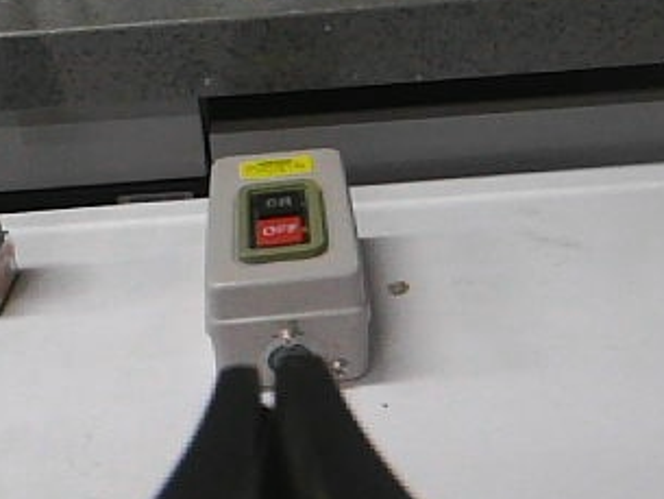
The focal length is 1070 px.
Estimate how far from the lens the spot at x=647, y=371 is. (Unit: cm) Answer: about 40.5 cm
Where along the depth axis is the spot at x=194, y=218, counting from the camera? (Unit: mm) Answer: about 517 mm
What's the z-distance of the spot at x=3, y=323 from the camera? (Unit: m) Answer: about 0.451 m
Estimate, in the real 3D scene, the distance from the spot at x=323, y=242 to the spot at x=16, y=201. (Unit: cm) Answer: about 21.7 cm
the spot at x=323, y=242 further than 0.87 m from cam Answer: nope
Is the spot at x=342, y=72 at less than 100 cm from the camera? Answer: yep
